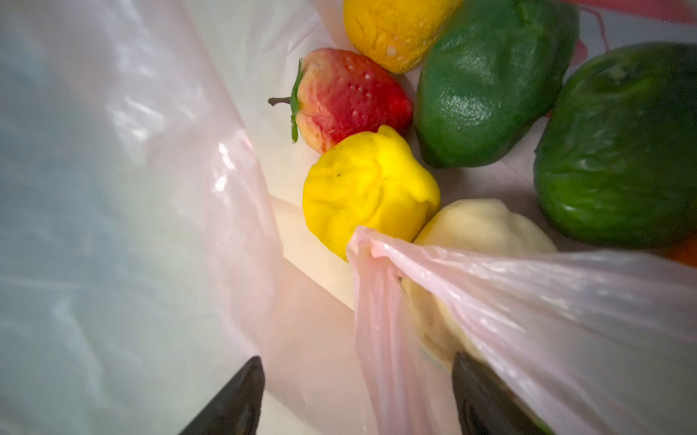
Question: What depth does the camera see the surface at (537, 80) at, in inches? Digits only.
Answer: 3.8

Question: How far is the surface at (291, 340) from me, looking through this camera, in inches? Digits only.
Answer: 7.2

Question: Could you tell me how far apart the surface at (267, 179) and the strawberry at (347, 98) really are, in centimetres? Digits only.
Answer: 9.9

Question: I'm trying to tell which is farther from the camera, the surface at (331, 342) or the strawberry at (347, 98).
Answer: surface at (331, 342)

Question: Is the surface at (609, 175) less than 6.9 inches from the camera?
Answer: Yep

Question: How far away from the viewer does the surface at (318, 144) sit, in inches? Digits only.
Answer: 5.6

